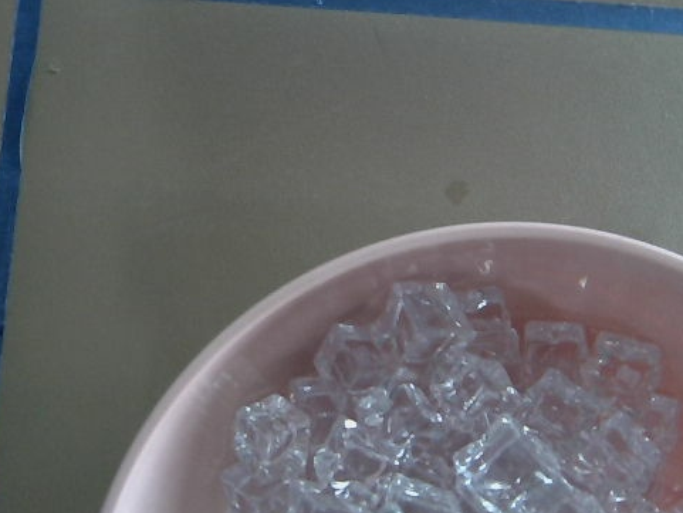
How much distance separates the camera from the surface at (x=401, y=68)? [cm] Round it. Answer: 25 cm
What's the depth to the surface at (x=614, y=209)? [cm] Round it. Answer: 26 cm
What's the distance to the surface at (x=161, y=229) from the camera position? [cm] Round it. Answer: 25 cm
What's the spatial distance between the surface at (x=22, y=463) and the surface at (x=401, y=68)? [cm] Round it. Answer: 21 cm
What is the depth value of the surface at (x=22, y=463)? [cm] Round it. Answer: 25 cm
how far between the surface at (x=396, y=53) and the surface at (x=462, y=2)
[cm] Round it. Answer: 3 cm
